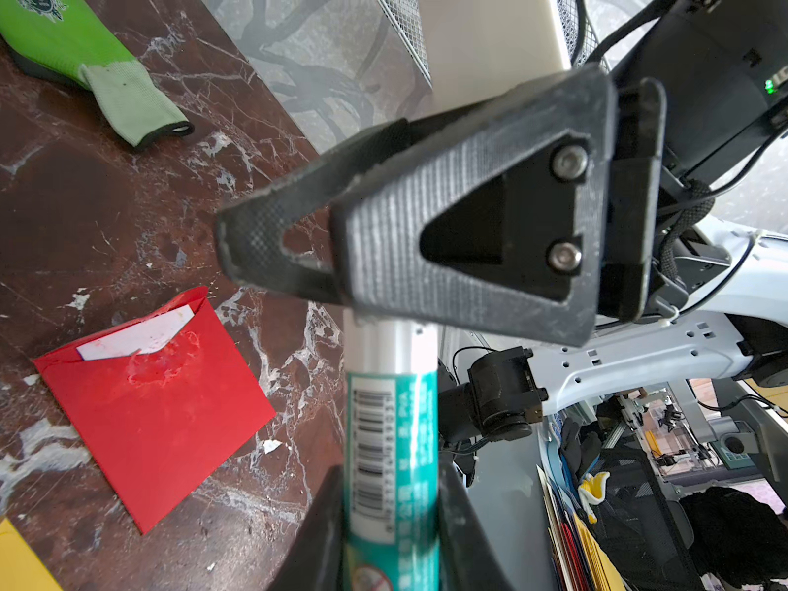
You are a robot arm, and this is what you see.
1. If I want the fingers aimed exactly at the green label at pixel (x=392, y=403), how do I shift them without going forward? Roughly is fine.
left 0 cm, up 4 cm
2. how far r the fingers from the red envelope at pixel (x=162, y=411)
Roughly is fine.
20 cm
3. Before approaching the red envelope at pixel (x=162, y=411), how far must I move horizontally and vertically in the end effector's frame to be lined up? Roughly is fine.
left 15 cm, down 8 cm
